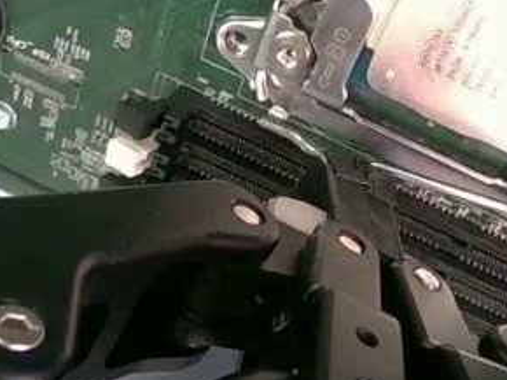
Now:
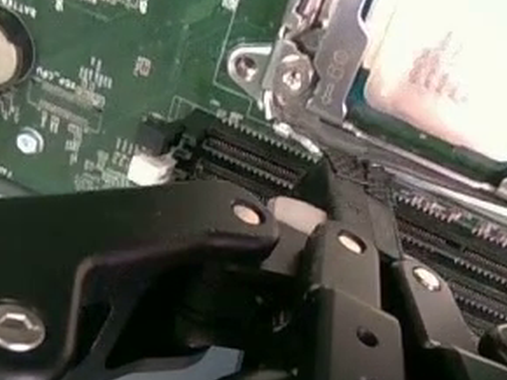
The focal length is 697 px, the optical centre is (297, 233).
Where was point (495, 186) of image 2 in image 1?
out of view
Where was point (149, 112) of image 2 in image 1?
[130, 89]
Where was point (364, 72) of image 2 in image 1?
[368, 52]
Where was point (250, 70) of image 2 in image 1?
[242, 46]
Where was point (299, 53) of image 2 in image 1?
[296, 29]
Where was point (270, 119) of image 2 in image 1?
[262, 101]
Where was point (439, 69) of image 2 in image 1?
[452, 51]
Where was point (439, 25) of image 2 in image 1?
[454, 2]
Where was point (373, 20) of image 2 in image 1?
out of view
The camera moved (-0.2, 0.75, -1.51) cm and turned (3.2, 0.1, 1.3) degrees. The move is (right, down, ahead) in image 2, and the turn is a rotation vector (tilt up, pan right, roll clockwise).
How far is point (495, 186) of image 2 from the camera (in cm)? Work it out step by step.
In image 1: out of view, so can't triangulate
Depth ~ 16.4 cm
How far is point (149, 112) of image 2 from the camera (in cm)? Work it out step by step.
In image 1: (130, 89)
Lens distortion: small
With the camera's turn undone = (130, 89) rotated by (-3.2, -0.1, -1.3) degrees = (128, 133)
Disparity in x = 128 - 149 = -21 px
Pixels from centre = 128 - 297 = -169 px
Depth = (focal length * move right - pixels from centre * move ahead) / disparity = (697 * (-0.2) - (-169) * (-1.51)) / (-21) = (-139.4 - 255.19) / (-21) = -394.59 / (-21) = 18.8 cm
